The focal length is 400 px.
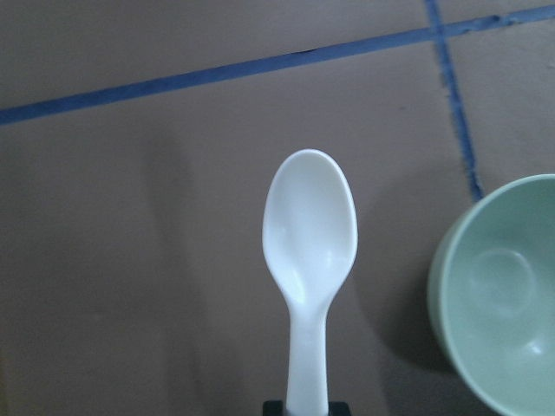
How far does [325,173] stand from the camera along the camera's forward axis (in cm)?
17.9

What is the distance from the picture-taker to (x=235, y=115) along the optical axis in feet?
0.880

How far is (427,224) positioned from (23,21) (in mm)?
300

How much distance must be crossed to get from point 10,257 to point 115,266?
0.064 m

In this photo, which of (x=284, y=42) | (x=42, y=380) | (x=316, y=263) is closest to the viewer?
(x=316, y=263)

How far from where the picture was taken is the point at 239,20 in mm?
276

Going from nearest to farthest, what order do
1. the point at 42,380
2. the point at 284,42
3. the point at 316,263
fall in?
the point at 316,263 → the point at 42,380 → the point at 284,42

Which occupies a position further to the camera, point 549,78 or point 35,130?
point 549,78

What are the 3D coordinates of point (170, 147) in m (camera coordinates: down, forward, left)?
(-0.041, 0.262, 0.070)

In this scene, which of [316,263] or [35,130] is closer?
[316,263]

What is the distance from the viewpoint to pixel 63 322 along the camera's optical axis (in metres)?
0.246

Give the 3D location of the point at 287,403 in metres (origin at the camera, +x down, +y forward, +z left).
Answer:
(0.068, 0.142, -0.003)

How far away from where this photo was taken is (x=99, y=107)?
10.30 inches

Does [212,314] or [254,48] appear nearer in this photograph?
[212,314]

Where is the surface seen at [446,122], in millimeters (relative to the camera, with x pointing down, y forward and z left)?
(-61, 281, -117)

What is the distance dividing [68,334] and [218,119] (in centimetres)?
16.4

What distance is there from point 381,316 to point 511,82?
0.191m

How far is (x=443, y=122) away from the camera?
281mm

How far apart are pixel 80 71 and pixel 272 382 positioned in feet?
0.772

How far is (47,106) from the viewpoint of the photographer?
259 millimetres

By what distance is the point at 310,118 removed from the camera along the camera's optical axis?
0.893 ft

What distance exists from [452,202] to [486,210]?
1.60 inches

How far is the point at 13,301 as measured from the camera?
0.245m
